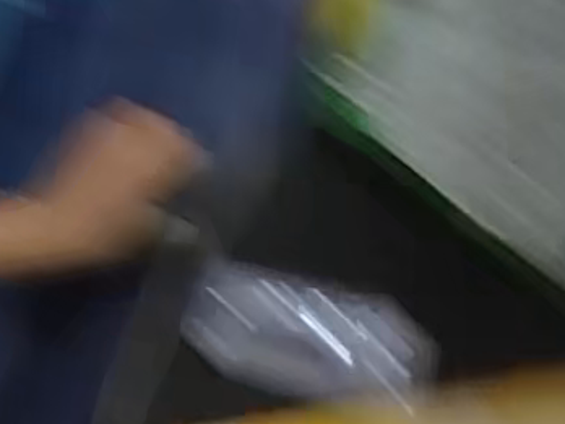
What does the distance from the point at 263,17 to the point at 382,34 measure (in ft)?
0.443

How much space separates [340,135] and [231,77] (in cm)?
15.5

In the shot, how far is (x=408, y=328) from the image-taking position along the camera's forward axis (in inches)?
20.14

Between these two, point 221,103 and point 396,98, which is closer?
point 396,98

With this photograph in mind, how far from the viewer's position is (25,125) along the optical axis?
2.498ft

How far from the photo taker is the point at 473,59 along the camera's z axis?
56.9cm

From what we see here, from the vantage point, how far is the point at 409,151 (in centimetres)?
55.7

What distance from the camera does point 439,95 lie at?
22.34 inches

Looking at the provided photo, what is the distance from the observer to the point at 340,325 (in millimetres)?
511

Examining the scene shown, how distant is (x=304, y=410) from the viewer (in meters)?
0.480

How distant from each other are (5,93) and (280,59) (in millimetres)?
246

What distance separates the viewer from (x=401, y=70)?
58.3 cm

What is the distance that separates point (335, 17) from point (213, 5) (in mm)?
143

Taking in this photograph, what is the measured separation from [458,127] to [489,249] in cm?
6.9

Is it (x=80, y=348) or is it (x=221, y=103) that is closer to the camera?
(x=80, y=348)

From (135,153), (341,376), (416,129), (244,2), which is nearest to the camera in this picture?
(341,376)

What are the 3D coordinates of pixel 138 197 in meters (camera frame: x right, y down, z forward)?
(-0.099, -0.010, 0.662)

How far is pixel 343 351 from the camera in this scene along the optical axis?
508 mm

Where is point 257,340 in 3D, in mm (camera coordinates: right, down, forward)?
(-13, 67, 510)

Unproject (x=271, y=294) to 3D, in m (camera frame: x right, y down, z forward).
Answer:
(-0.006, 0.043, 0.515)

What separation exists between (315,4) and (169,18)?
139 millimetres

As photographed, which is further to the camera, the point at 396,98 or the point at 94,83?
the point at 94,83

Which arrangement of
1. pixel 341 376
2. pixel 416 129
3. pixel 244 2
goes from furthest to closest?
pixel 244 2, pixel 416 129, pixel 341 376
